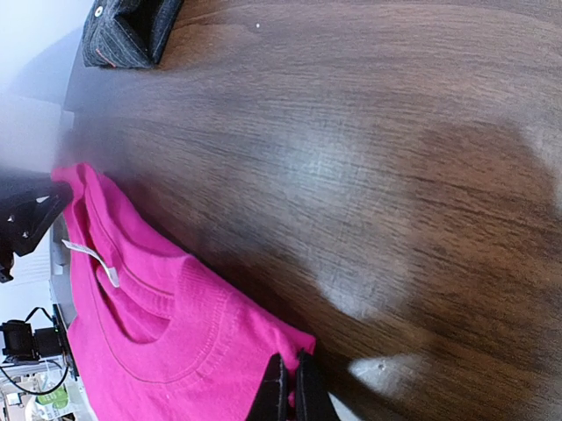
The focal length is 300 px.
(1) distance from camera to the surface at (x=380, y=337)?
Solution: 7.9 centimetres, roughly.
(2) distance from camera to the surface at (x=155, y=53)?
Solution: 16.5 centimetres, roughly.
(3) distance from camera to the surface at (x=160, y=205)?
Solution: 15.9 centimetres, roughly.
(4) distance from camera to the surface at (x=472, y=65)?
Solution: 6.2 centimetres, roughly.
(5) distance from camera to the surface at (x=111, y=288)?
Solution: 15.9 centimetres, roughly.
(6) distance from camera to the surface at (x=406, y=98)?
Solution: 7.5 centimetres, roughly.
